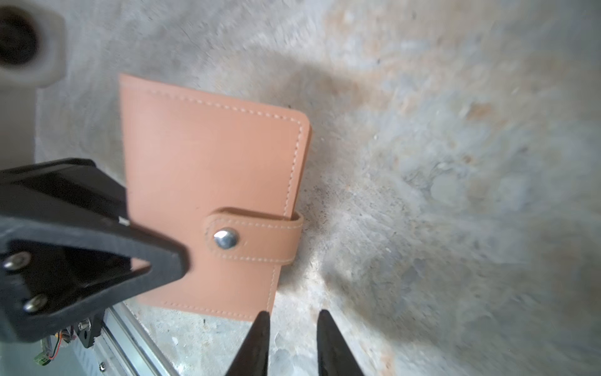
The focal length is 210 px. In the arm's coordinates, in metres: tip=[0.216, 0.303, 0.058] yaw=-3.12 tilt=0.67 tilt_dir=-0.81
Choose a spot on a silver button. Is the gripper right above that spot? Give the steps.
Silver button: at (226, 237)
Going straight down, the gripper lands at: (315, 294)
Error right in the image ≈ -0.022 m
Error up in the image ≈ 0.036 m
Image right, in the arm's axes = (cos(yaw), sin(yaw)) = (cos(-3.12), sin(-3.12)) = (-1.000, -0.022)
Image up, in the arm's axes = (-sin(yaw), cos(yaw)) = (0.022, -1.000)
Move = error right · image right + error up · image up = -0.022 · (-1.000, -0.022) + 0.036 · (0.022, -1.000) = (0.023, -0.036) m
Goal = tip + move = (0.216, 0.303) + (0.023, -0.036) = (0.239, 0.267) m
Distance to move = √(0.023² + (-0.036)²) = 0.043 m
Lined up (within 0.02 m)? 0.043 ≥ 0.02, so no
